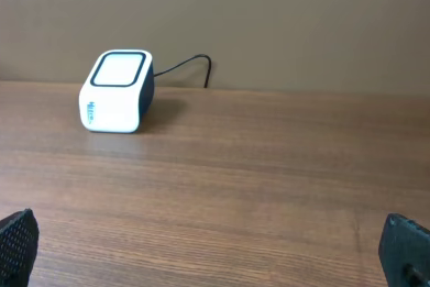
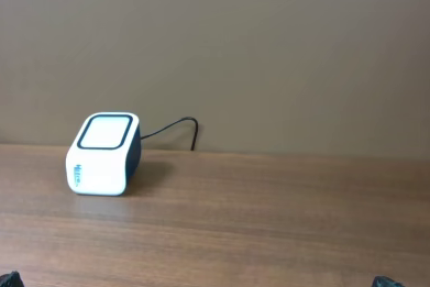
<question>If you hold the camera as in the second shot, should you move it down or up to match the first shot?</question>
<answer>down</answer>
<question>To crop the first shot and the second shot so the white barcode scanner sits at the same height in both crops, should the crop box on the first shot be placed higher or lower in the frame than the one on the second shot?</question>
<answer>higher</answer>
